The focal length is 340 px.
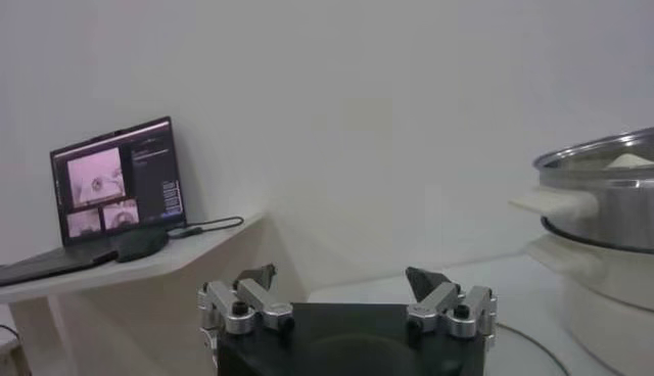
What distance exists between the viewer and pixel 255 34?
0.727 metres

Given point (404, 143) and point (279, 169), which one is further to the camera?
point (279, 169)

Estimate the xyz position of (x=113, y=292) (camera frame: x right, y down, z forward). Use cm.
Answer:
(-57.0, 27.3, 88.3)

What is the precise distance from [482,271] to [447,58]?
41.3cm

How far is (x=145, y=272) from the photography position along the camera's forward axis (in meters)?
0.454

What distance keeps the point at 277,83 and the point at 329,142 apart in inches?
6.82

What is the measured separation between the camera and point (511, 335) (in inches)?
17.57

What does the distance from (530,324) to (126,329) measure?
945 mm

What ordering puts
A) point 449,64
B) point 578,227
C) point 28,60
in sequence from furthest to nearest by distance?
point 28,60, point 449,64, point 578,227

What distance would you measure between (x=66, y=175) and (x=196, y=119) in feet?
1.230

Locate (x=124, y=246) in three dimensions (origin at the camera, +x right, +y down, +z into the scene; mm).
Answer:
(-314, 87, 511)

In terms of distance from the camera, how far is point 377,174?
27.99 inches

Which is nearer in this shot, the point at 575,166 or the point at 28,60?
the point at 575,166

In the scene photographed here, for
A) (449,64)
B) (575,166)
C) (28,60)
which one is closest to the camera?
(575,166)

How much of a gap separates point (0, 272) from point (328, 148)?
2.211ft

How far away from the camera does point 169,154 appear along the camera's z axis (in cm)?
76.5

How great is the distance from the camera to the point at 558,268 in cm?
34.0

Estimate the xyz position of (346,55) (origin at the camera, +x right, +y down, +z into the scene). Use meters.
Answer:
(0.038, -0.276, 0.692)

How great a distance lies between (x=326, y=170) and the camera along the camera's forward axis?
2.405ft

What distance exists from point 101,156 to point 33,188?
0.284 m

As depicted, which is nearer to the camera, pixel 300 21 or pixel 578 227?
pixel 578 227

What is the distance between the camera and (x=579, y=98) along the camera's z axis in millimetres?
612

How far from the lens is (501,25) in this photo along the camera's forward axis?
624mm
